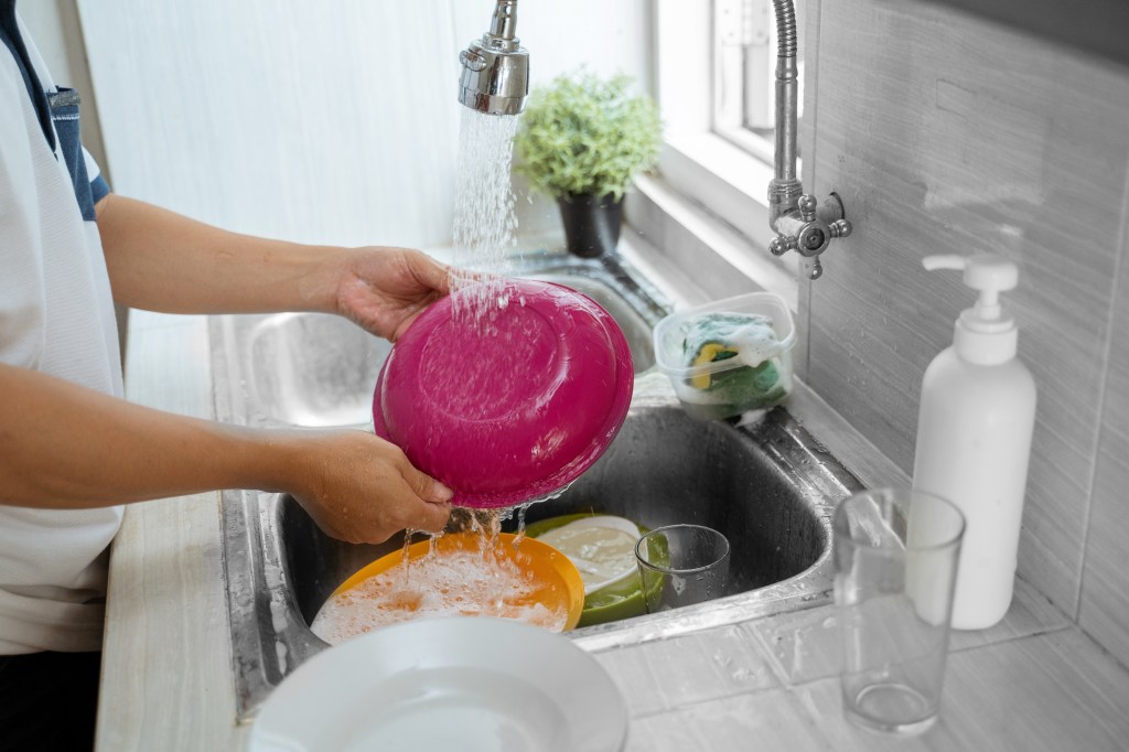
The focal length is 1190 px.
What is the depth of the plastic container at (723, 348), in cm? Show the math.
Endpoints: (654, 356), (793, 356)
Actual size ≈ 14.2 cm
Size in pixels = 793 − 654 = 139 px
Depth = focal length × actual size / size in pixels = 1190 × 14.2 / 139 = 121.6 cm
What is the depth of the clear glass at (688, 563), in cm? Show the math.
Endpoints: (636, 560), (730, 560)
Actual size ≈ 8.4 cm
Size in pixels = 730 − 636 = 94 px
Depth = focal length × actual size / size in pixels = 1190 × 8.4 / 94 = 106.3 cm
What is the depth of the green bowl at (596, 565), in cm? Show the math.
Endpoints: (526, 533), (642, 533)
Actual size ≈ 11.2 cm
Size in pixels = 642 − 526 = 116 px
Depth = focal length × actual size / size in pixels = 1190 × 11.2 / 116 = 114.9 cm
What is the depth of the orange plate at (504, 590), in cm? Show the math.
Endpoints: (329, 598), (584, 593)
Actual size ≈ 24.9 cm
Size in pixels = √((584 − 329)² + (598 − 593)²) = 255 px
Depth = focal length × actual size / size in pixels = 1190 × 24.9 / 255 = 116.2 cm
